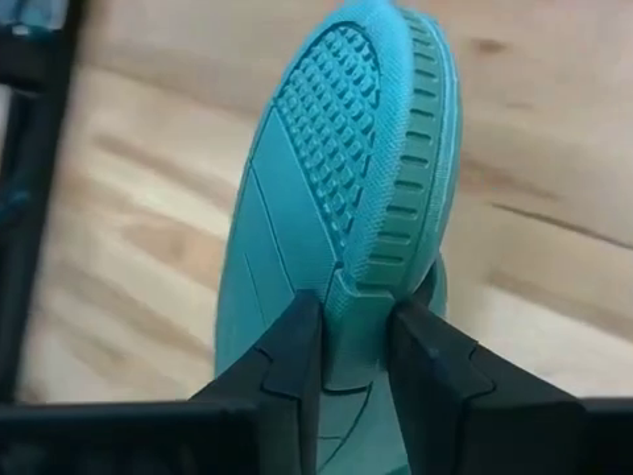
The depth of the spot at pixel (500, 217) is 24.5 centimeters.
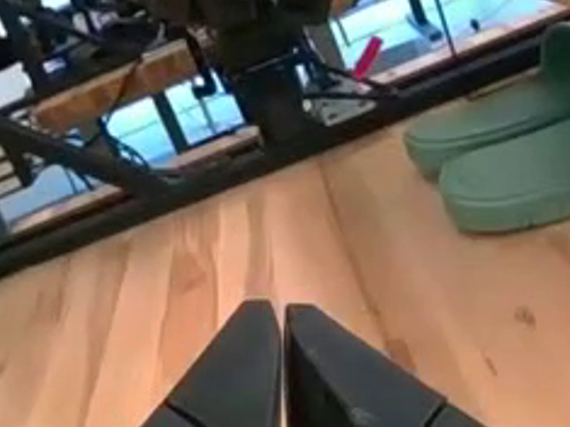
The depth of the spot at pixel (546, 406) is 35.2 centimeters.
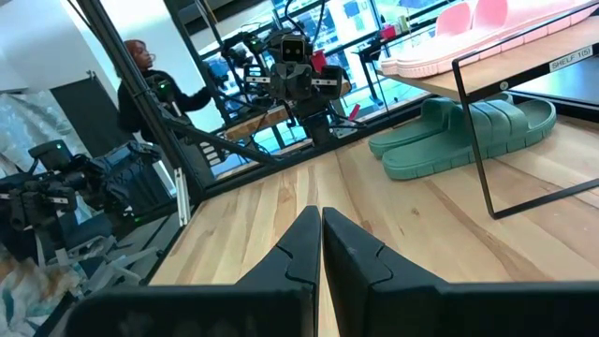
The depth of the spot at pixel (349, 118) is 82.3 centimeters.
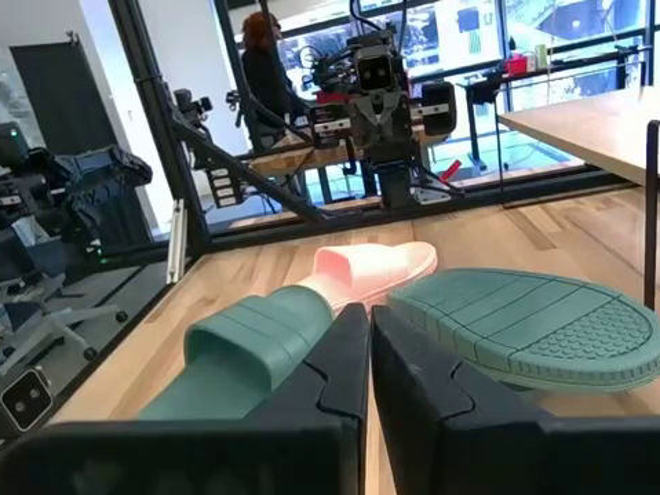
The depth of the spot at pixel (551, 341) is 27.1 centimeters.
